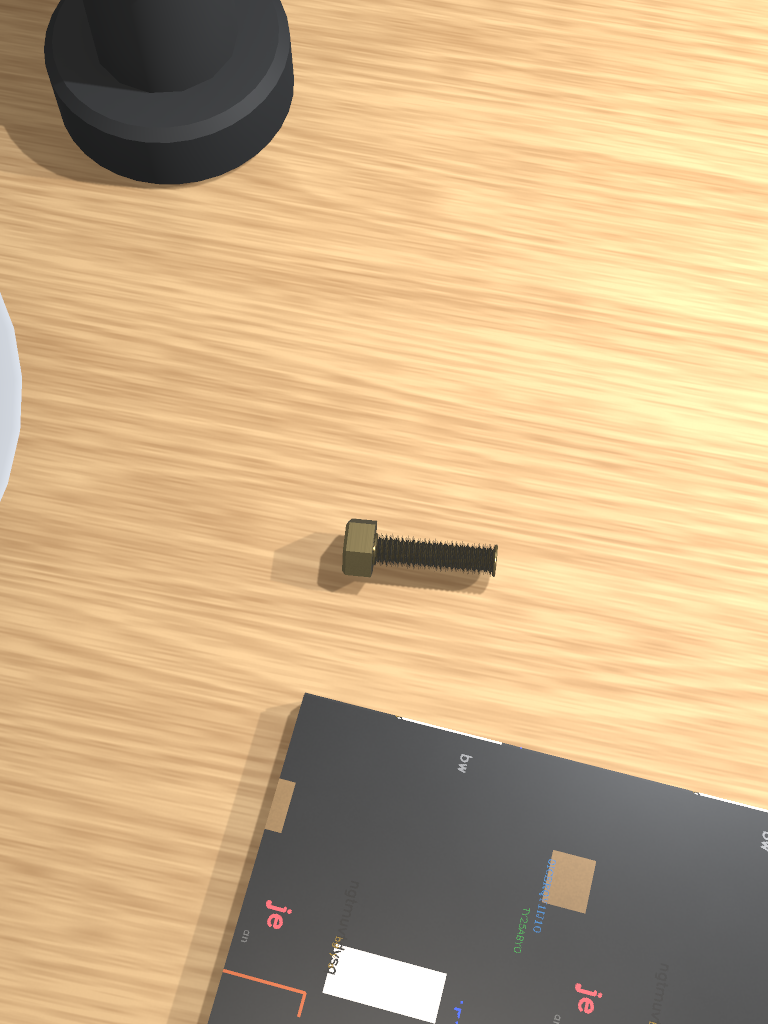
> What depth does the camera see the bolt at (379, 549) at? Report lengths in inches.
21.3in.
> Tell me whether point (443, 771) is closer to the camera than point (591, 31). Answer yes or no.
Yes.
> How far back from the lens is point (449, 587)? Report lengths in inches.
21.6in.
> Distance of point (239, 1014) from the lens? Report lengths in inches.
19.0in.
> Less than 30in from the camera: is that where point (417, 811) is? Answer yes or no.
Yes.
